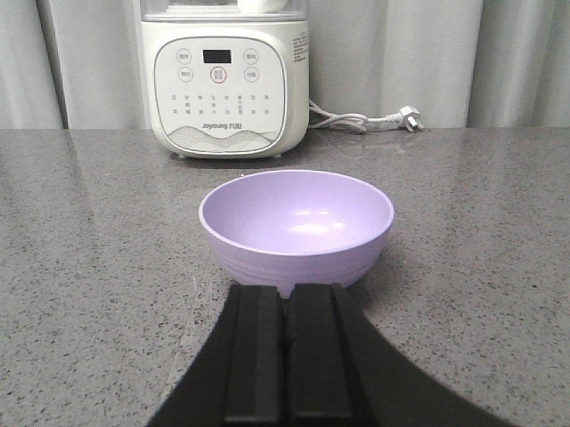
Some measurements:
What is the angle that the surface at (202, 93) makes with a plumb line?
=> Roughly 2°.
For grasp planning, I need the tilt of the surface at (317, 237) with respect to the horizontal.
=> Roughly 28°.
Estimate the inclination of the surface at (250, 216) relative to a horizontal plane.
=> Roughly 57°.
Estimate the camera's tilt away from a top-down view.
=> Roughly 64°.
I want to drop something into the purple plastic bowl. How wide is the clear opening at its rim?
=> Roughly 4.9 in.
